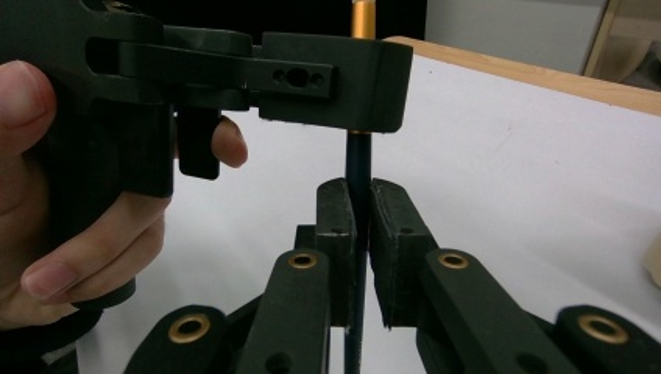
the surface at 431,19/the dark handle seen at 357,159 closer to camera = the dark handle seen at 357,159
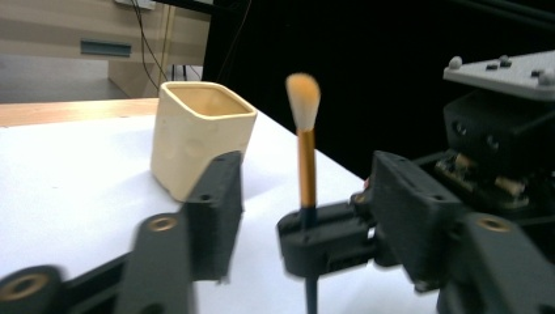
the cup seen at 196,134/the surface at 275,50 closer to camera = the cup seen at 196,134
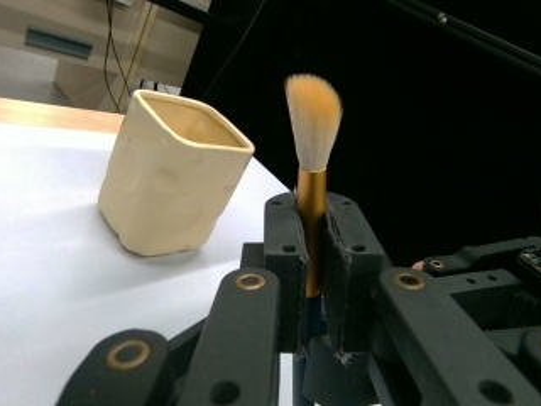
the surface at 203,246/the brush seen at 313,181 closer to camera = the brush seen at 313,181
